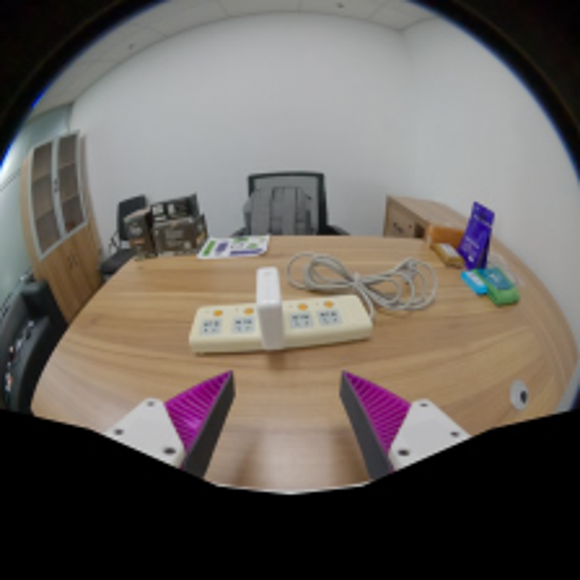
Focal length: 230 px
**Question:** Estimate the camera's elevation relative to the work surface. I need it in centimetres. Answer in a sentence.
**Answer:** It's 25.5 centimetres up.

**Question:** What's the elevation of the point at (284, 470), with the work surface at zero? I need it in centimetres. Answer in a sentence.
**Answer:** It's 0.0 centimetres up.

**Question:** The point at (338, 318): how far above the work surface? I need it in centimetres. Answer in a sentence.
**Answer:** Its height is 3.3 centimetres.

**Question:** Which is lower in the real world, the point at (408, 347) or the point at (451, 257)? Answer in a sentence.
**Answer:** It's the point at (408, 347).

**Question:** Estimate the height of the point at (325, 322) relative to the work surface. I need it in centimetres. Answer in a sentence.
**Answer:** Its height is 3.3 centimetres.

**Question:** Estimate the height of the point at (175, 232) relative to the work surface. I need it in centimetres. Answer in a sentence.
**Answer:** Its height is 7.6 centimetres.

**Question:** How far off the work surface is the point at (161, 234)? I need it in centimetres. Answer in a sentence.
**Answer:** Its height is 7.5 centimetres.

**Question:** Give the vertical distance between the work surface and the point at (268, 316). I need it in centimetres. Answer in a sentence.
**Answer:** It's 9.1 centimetres up.

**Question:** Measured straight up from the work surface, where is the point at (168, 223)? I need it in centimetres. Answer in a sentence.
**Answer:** It's 10.5 centimetres up.

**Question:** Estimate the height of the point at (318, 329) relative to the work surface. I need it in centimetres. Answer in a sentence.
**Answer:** It's 3.1 centimetres up.

